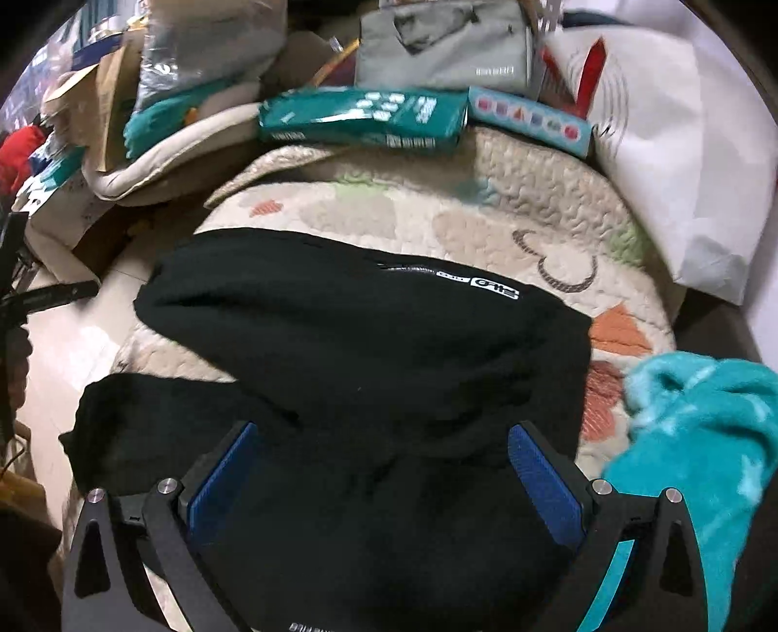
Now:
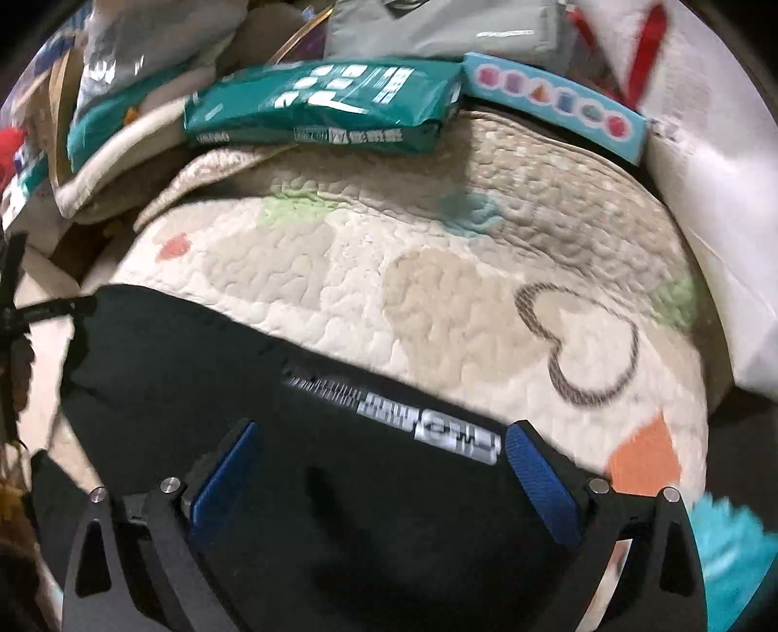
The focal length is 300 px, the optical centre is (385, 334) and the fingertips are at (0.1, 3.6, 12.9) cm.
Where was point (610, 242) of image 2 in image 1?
[571, 207]
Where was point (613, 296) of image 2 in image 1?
[577, 241]
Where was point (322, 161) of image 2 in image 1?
[375, 158]
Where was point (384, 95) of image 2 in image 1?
[422, 116]
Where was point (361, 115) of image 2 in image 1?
[410, 129]
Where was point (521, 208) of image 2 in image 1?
[510, 188]
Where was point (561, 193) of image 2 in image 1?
[536, 177]
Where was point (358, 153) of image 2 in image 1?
[404, 154]
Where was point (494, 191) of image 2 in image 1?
[492, 178]
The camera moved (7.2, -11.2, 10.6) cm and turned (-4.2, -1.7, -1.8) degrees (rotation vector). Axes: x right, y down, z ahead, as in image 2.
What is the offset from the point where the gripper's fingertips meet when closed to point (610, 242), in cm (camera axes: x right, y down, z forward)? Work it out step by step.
In image 1: (571, 207)
Lens distortion: too large to triangulate
Estimated depth ≈ 21.4 cm
Right of the camera ≈ 21.3 cm
Down from the camera ≈ -8.7 cm
Offset = (right, down, depth) - fingertips = (21.3, -8.7, 21.4) - (0.1, 3.6, 12.9) = (21.2, -12.3, 8.5) cm
If I closed now, would that point be between the fingertips? no
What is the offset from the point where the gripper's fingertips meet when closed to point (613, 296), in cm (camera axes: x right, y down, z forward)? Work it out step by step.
In image 1: (577, 241)
Lens distortion: too large to triangulate
Estimated depth ≈ 22.0 cm
Right of the camera ≈ 21.6 cm
Down from the camera ≈ -3.6 cm
Offset = (right, down, depth) - fingertips = (21.6, -3.6, 22.0) - (0.1, 3.6, 12.9) = (21.5, -7.2, 9.1) cm
If I closed now, would that point be between the fingertips? no
